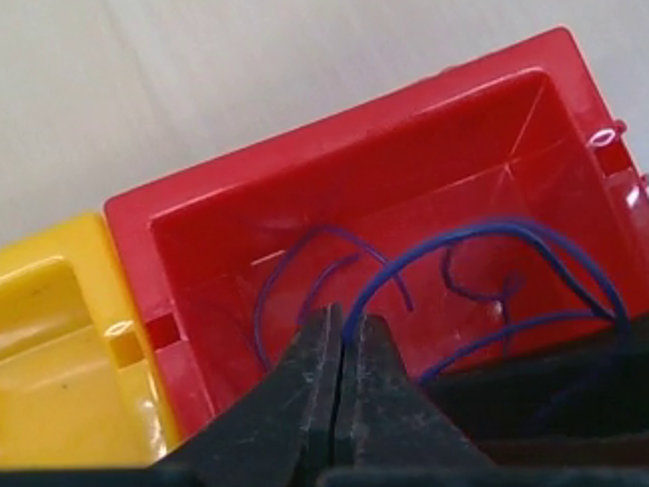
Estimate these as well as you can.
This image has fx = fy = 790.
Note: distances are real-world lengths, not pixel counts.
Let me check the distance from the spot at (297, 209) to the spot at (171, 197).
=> 4.2 cm.
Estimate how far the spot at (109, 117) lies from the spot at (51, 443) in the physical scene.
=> 11.1 cm.
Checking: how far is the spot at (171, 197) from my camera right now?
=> 18.8 cm.
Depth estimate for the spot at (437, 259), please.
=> 25.3 cm.
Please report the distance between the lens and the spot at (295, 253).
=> 25.7 cm.
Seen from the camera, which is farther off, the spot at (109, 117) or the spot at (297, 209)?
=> The spot at (109, 117).
